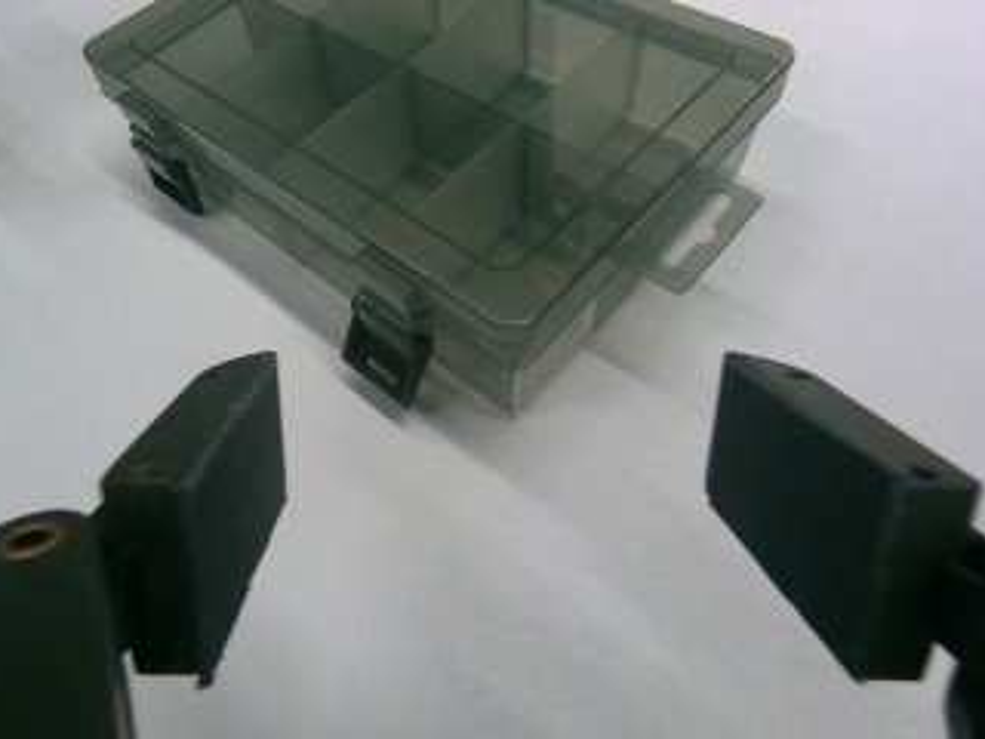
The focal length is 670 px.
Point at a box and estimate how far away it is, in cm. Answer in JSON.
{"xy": [552, 177], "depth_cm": 20.5}
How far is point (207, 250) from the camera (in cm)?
24.3
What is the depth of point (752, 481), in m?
0.092
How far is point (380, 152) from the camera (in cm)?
21.7
